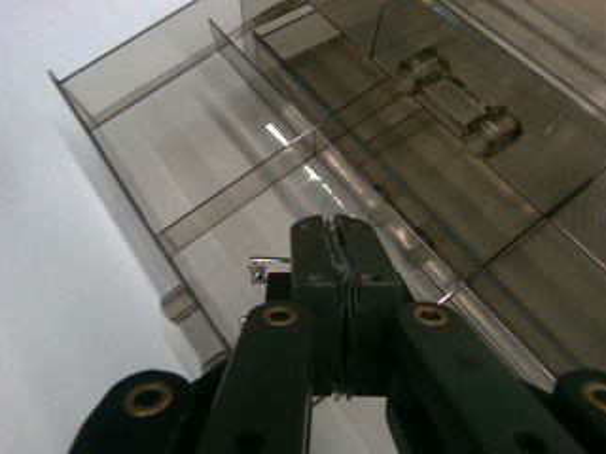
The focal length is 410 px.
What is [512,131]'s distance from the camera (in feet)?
0.324

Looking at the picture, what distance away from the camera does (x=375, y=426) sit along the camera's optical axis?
0.152 meters

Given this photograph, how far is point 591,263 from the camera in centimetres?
17.9

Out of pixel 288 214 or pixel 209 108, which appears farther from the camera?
pixel 209 108

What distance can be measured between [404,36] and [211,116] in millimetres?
125

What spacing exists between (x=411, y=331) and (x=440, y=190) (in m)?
0.139

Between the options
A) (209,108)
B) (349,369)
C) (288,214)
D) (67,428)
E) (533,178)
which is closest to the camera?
(349,369)

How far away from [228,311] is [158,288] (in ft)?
0.105

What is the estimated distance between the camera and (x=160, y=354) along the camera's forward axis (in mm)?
162

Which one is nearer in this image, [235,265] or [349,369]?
[349,369]

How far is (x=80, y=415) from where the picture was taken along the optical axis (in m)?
0.152

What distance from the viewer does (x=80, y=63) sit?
231mm

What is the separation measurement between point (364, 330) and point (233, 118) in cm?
16.2

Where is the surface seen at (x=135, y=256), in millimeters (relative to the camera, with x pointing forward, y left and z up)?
(180, 74, -13)

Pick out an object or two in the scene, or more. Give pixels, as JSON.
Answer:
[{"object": "shallow drawer", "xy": [205, 190]}, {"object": "small metal clip", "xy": [264, 267]}, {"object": "clear latch-like fitting", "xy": [459, 101]}]

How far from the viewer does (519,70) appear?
0.091 meters

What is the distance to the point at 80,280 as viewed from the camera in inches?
6.89

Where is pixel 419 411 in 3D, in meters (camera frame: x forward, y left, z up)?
(0.064, -0.018, -0.029)
